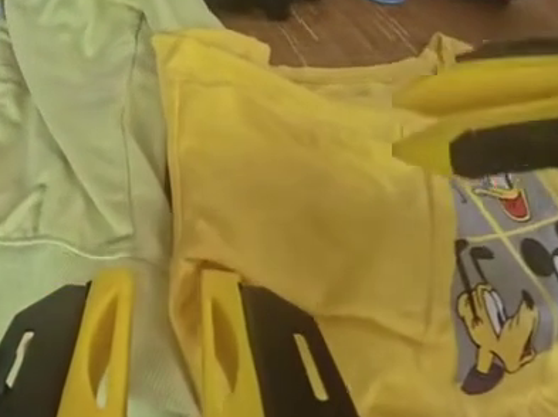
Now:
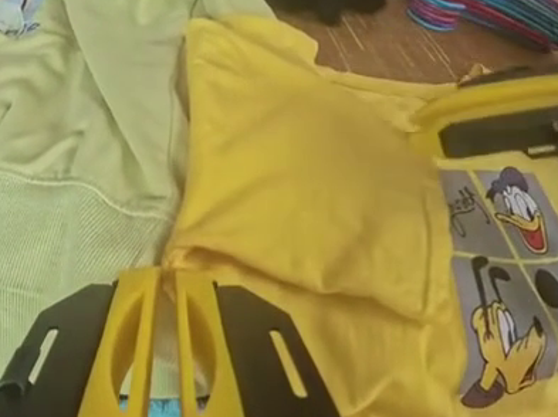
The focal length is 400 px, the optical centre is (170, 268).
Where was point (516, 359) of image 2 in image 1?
[509, 338]
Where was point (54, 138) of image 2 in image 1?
[19, 195]
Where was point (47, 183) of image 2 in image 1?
[18, 244]
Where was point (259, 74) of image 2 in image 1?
[210, 92]
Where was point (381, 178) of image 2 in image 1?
[348, 176]
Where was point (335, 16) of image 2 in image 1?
[284, 9]
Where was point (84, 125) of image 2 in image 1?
[45, 177]
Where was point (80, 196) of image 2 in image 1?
[50, 252]
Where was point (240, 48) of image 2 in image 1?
[189, 68]
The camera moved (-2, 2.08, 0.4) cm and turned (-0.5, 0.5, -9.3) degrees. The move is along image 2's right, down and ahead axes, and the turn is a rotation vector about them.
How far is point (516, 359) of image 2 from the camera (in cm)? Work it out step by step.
Same point in image 1: (509, 338)
Lens distortion: too large to triangulate
Depth ≈ 22.4 cm
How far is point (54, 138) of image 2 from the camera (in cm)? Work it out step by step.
Same point in image 1: (19, 195)
Lens distortion: too large to triangulate
Depth ≈ 27.8 cm
